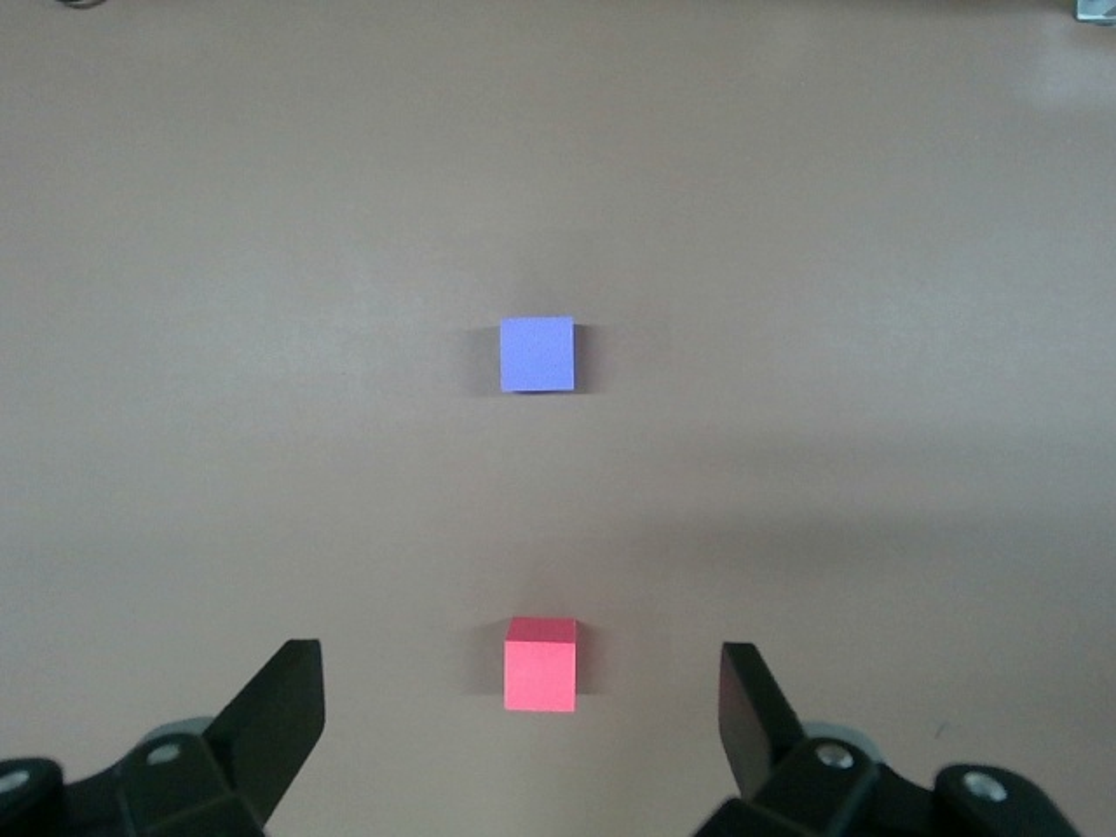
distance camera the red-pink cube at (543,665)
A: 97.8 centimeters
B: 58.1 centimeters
B
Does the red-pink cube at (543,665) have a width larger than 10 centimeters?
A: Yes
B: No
B
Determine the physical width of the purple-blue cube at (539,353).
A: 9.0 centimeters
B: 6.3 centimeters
B
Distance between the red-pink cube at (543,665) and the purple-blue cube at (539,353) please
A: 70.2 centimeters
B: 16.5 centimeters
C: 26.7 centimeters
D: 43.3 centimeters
C
